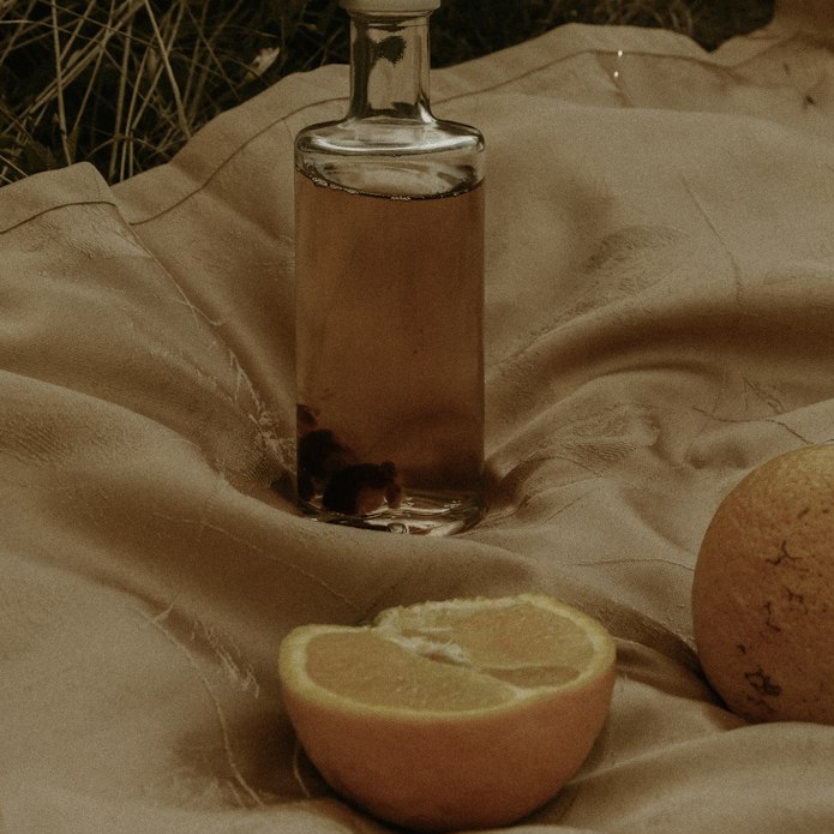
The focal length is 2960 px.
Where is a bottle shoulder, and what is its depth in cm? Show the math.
Pixel: (391, 155)
Edge pixels: (294, 151), (483, 159)
Size in pixels = √((483 - 294)² + (159 - 151)²) = 189 px
Actual size ≈ 5.5 cm
Distance from the camera = focal length × actual size / size in pixels = 2960 × 5.5 / 189 = 86.1 cm
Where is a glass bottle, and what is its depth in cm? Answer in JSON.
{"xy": [388, 277], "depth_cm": 85.1}
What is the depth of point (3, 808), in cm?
69.4
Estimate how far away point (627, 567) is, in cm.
81.7
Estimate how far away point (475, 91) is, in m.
1.04
